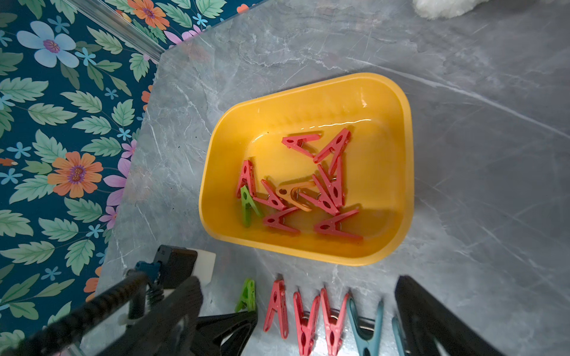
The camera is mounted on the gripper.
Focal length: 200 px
Question: If the image were wrongly displayed as its mirror image, which way would one look from the grey-blue clothespin at pixel (367, 344) to find the red clothespin at pixel (278, 306), left or right?
Answer: Right

Question: If you reflected this image in a mirror held along its side edge, would the reflection show the grey-blue clothespin at pixel (367, 344) to the left or right of the red clothespin at pixel (278, 306)?
Answer: Left

